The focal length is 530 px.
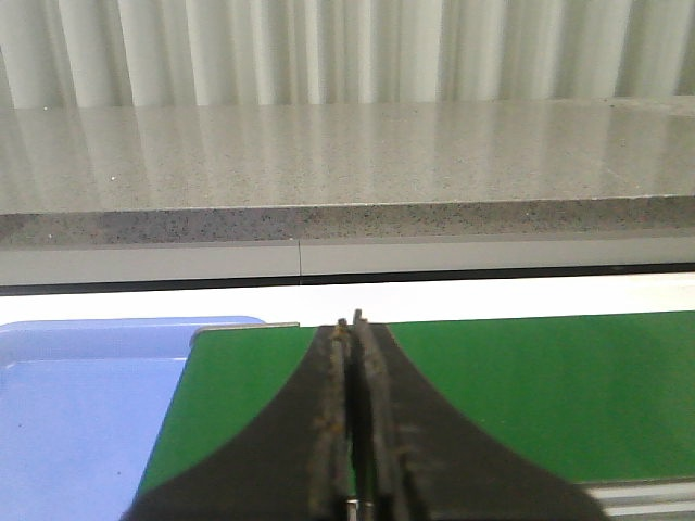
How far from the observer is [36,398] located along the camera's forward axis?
428 mm

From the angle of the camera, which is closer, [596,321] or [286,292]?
[596,321]

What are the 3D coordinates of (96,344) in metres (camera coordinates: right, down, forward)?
(-0.222, 0.095, 0.472)

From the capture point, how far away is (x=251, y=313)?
0.545 metres

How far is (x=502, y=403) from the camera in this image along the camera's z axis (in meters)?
0.321

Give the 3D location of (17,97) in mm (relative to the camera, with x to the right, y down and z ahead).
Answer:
(-646, -272, 1049)

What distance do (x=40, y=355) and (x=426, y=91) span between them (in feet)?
2.743

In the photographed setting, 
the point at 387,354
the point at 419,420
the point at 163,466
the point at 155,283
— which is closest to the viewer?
the point at 419,420

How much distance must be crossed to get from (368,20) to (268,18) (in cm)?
18.7

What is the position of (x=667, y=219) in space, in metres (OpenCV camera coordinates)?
(0.342, -0.018, 0.576)

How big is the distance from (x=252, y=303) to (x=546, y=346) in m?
0.306

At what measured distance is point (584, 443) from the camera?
0.954 ft

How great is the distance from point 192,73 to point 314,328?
80.3cm

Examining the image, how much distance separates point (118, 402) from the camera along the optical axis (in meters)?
0.423

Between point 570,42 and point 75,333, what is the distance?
1.025 m

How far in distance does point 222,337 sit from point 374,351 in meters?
0.306

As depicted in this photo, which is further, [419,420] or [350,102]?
[350,102]

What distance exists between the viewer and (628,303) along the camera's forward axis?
54.0 centimetres

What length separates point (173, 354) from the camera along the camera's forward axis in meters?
0.472

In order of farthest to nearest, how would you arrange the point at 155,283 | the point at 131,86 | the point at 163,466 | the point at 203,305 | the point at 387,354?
the point at 131,86
the point at 155,283
the point at 203,305
the point at 163,466
the point at 387,354

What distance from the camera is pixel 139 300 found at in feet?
1.883

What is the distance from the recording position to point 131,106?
1090 mm

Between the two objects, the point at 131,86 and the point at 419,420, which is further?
the point at 131,86
